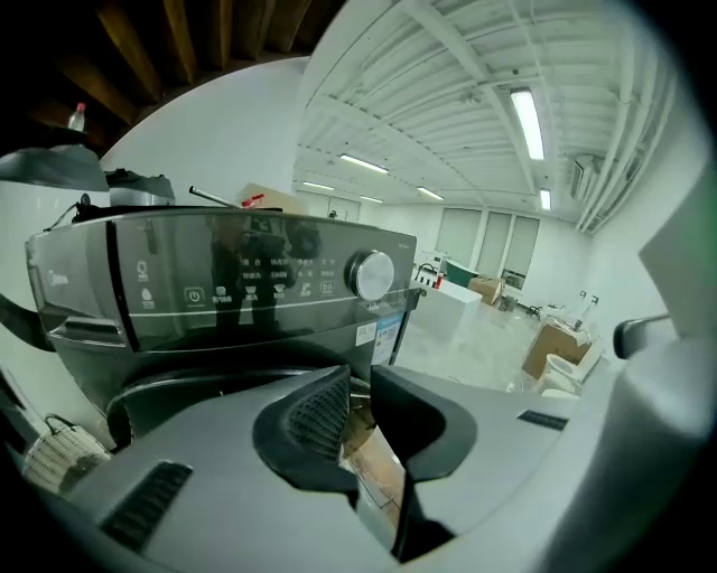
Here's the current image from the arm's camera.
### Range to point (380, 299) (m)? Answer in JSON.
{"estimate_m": 0.27}

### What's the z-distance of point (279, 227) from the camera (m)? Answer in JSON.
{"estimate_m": 0.16}

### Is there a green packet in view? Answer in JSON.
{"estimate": false}

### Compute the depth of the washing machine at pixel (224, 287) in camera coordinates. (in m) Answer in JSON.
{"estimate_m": 0.14}

